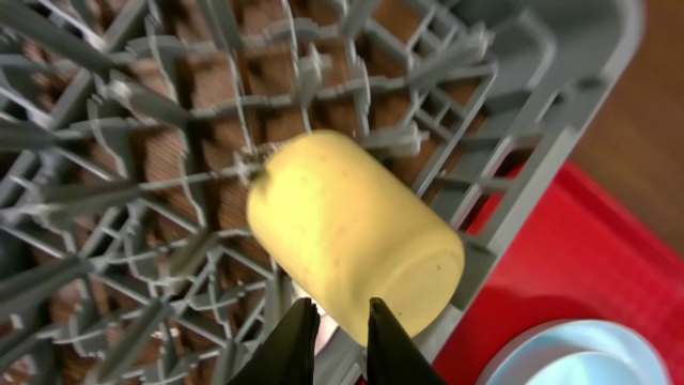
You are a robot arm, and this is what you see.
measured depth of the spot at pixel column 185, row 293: 219 millimetres
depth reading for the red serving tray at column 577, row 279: 280 millimetres
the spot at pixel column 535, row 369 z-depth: 230 millimetres
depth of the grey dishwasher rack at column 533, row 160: 162 millimetres
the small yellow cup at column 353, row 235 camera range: 133 millimetres
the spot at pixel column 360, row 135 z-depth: 234 millimetres
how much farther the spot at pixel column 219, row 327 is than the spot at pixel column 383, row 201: 89 millimetres
